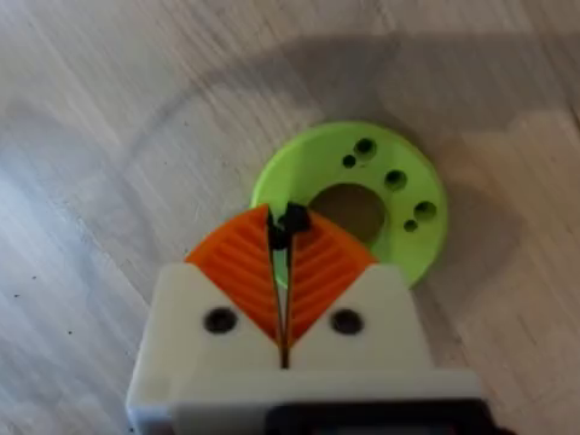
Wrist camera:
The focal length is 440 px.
(1) Distance from camera: which is greater, the tiny black screw located at (291, 220) or point (348, 412)?
Solution: The tiny black screw located at (291, 220).
(2) At what distance from the camera does point (487, 219) appear?
Solution: Approx. 8.6 inches.
(3) I want to know how far point (569, 264) is from the camera.
Solution: Approx. 8.8 inches.
(4) How far apart, point to point, are point (575, 279) and the tiny black screw located at (291, 220)?
Solution: Approx. 6.1 inches.
(5) Check whether the distance from the camera to point (575, 279) exceeds 3.6 inches. True or false?
Solution: True.
(6) distance camera point (81, 178)
Solution: Approx. 8.8 inches.
(7) please estimate depth for point (453, 106)
Solution: Approx. 8.2 inches.
